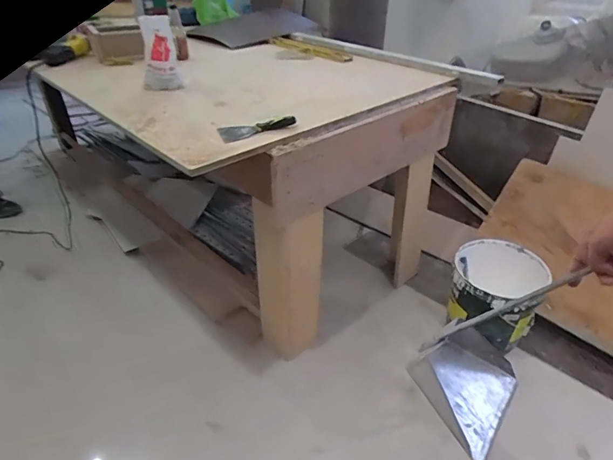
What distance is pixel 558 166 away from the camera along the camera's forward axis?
1.753m

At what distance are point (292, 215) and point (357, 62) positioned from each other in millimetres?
779

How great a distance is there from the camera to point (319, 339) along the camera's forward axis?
1.623 metres

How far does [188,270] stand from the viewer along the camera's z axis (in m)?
1.547

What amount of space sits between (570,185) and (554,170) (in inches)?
3.51

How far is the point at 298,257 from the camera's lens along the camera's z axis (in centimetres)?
130.8

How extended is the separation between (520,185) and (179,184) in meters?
1.606

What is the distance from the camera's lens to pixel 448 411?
76.9cm

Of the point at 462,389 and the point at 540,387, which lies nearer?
the point at 462,389

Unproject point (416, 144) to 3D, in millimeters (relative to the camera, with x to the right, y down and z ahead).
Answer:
(366, -282, 1428)

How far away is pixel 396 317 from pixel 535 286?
507 millimetres

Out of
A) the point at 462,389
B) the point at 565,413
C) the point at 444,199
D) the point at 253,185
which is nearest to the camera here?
the point at 462,389

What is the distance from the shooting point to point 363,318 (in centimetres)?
166.2

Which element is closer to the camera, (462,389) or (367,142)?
(462,389)

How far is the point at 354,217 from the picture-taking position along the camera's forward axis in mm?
2182

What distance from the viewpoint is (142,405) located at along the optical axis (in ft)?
4.364

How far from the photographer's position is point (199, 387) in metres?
1.388

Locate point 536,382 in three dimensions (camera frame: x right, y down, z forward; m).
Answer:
(0.766, 0.508, 1.434)

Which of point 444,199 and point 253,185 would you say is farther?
point 444,199

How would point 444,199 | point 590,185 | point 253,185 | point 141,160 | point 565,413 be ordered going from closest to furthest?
point 253,185, point 565,413, point 590,185, point 444,199, point 141,160

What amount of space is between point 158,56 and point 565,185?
5.207 feet

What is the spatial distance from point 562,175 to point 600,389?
2.668 ft

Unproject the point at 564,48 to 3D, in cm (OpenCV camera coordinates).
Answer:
(114.9, -80.6, 191.4)
